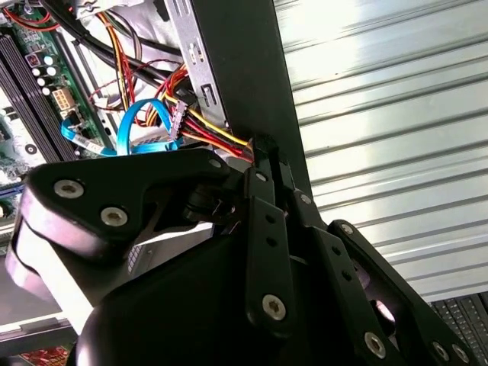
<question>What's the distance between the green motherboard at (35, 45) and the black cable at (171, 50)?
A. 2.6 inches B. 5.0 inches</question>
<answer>B</answer>
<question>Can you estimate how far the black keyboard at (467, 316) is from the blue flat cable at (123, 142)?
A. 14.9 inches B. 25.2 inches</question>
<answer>B</answer>
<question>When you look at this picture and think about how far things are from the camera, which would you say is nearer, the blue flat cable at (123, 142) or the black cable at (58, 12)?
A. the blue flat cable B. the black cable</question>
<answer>A</answer>
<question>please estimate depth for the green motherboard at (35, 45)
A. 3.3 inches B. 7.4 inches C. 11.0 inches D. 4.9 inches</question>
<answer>C</answer>
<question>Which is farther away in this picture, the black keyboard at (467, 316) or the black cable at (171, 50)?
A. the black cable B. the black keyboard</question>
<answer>B</answer>
